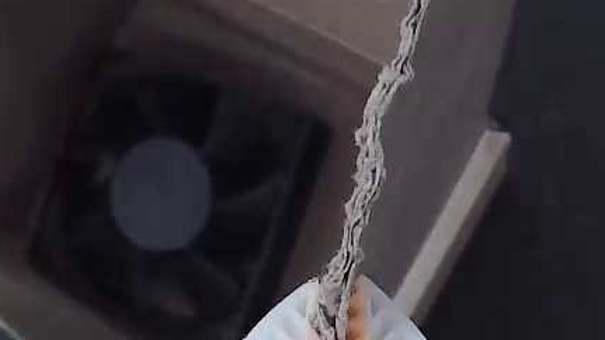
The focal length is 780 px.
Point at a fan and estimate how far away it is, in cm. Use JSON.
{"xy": [170, 210], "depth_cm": 28.1}
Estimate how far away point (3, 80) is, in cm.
26.4
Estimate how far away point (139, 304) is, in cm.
28.6
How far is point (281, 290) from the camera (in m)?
0.291
